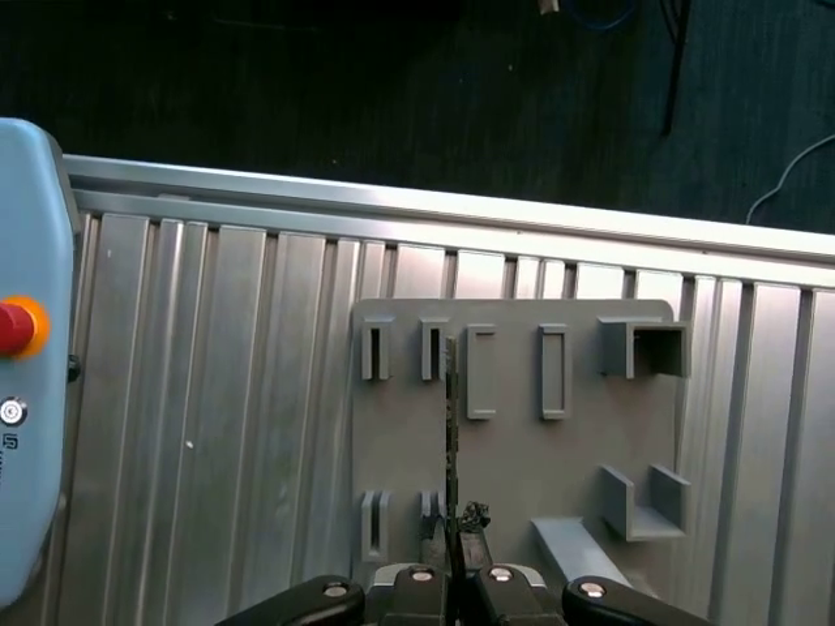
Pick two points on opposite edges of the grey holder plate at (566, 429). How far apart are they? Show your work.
Physical size ≈ 20.7 cm
Edge pixels: (352, 442), (673, 445)
Size in pixels = √((673 − 352)² + (445 − 442)²) = 321 px
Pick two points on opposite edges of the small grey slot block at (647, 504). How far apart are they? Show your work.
Physical size ≈ 4.7 cm
Edge pixels: (603, 504), (686, 504)
Size in pixels = 686 − 603 = 83 px
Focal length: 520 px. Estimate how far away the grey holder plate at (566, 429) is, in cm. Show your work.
Depth = focal length × physical size / size in pixels = 520 × 20.7 / 321 = 33.5 cm
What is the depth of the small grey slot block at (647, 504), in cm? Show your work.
Depth = focal length × physical size / size in pixels = 520 × 4.7 / 83 = 29.4 cm
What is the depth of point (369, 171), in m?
1.137
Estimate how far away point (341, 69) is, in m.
1.143
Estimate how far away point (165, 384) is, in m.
0.337
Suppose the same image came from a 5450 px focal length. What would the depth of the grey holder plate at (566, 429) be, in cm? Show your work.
Depth = focal length × physical size / size in pixels = 5450 × 20.7 / 321 = 351.4 cm
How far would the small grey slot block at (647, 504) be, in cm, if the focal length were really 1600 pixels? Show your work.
Depth = focal length × physical size / size in pixels = 1600 × 4.7 / 83 = 90.6 cm
